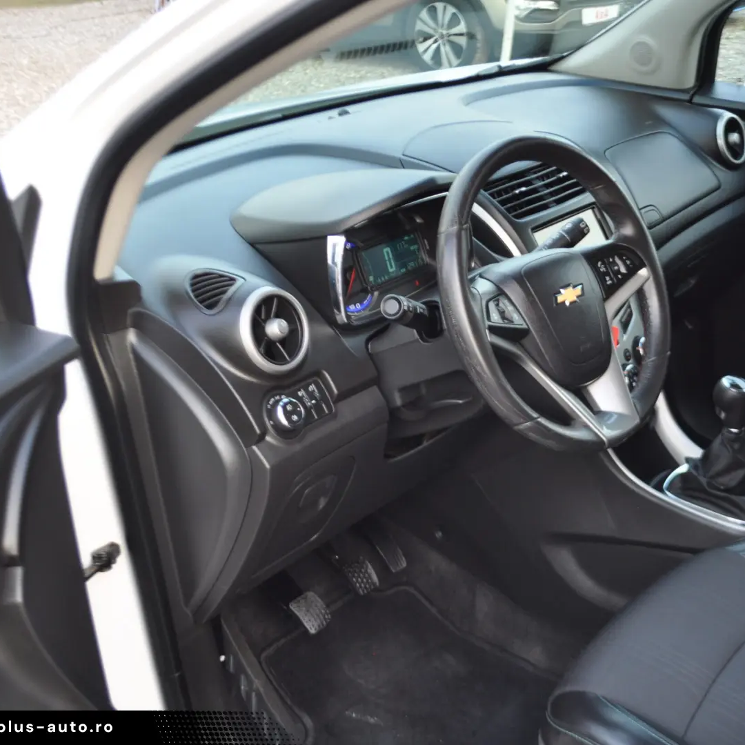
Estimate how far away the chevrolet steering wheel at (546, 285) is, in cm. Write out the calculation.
Edges: (552, 135), (554, 450)
Real span: about 36.8 cm
Span in the image = sqrt((554 - 552)^2 + (450 - 135)^2) = 315 px
Focal length: about 1120 px
Distance = focal length * real span / span in the image = 1120 * 36.8 / 315 = 130.8 cm
